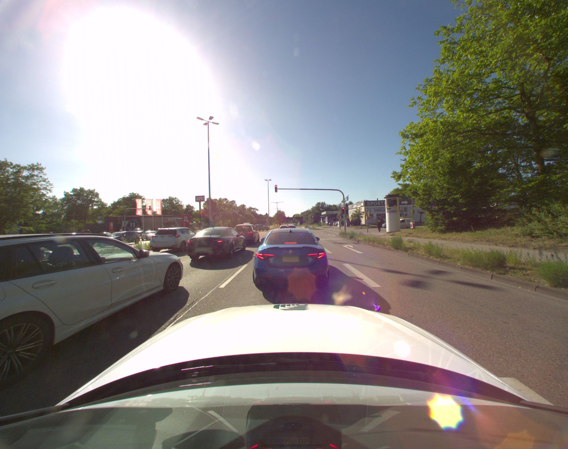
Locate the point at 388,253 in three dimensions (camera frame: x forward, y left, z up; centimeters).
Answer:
(1068, -507, -151)

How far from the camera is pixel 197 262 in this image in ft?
29.0

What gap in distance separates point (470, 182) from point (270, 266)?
610 inches

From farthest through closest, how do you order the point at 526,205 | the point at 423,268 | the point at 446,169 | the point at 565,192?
the point at 446,169
the point at 526,205
the point at 565,192
the point at 423,268

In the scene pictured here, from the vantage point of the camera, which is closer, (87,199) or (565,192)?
(565,192)

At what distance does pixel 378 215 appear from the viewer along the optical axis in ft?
180

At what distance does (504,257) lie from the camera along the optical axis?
6.76 metres

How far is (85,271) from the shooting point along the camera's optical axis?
2.89m

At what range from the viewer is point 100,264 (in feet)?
10.6

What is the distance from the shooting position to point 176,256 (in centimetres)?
519

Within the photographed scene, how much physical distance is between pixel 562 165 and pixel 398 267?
1126 centimetres

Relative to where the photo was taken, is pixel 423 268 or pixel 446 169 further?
pixel 446 169

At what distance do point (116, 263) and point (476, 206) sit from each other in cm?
1695

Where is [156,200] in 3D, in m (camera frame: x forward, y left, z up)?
(53.82, 33.21, 5.72)

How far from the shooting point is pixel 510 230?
35.8 ft

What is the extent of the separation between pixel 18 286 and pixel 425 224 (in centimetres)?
1927

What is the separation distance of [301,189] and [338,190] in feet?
14.3

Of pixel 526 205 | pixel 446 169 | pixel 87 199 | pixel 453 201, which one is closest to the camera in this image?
pixel 526 205

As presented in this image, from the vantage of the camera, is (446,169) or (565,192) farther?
(446,169)

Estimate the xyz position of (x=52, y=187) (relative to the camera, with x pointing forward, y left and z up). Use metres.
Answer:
(22.98, 25.48, 3.76)

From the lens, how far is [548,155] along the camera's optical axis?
10.9m

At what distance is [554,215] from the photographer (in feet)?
30.6

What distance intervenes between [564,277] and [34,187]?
38214 mm
